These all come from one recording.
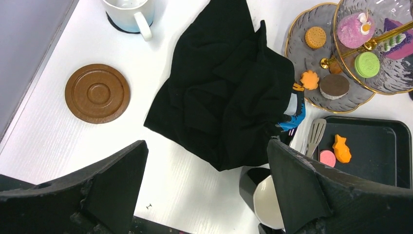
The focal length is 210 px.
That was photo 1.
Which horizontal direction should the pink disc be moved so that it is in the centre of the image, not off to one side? Left.
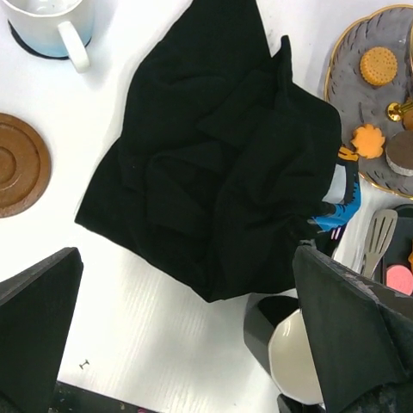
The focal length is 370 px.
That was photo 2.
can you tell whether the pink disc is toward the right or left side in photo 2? Right.
